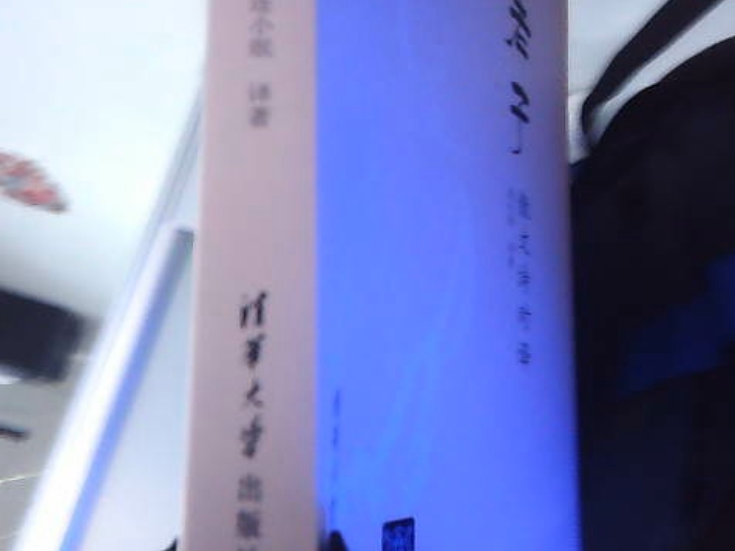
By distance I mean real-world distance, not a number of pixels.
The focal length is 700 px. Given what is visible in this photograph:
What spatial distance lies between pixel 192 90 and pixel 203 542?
38.40 inches

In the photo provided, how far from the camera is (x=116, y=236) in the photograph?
1.686m

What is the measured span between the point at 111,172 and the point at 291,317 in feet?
4.415

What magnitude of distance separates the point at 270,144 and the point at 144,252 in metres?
0.643

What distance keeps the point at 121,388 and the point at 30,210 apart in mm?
1195

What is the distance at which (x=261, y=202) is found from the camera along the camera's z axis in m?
0.099

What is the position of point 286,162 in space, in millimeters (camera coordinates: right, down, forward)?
(-12, -16, 100)

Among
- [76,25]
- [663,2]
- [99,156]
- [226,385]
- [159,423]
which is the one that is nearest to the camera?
[226,385]

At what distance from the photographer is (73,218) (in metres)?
1.650

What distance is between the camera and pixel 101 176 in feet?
4.470

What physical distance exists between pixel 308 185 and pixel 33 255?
219.9cm

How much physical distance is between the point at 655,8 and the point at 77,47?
2.466 feet

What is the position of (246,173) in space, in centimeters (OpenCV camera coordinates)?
(-1.7, -1.5, 10.0)

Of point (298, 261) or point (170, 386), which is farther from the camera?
point (170, 386)

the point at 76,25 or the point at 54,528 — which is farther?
the point at 76,25

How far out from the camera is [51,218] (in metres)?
1.694

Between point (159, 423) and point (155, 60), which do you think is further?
point (155, 60)

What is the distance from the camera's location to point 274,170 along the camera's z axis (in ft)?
0.327

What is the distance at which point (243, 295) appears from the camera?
0.312 feet

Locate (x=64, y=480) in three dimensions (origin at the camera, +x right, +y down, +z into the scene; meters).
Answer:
(-0.278, 0.188, 0.631)

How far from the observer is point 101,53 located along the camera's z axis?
0.959 metres

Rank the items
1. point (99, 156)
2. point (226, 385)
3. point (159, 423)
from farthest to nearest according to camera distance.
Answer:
point (99, 156)
point (159, 423)
point (226, 385)

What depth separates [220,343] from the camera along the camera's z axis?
0.093m
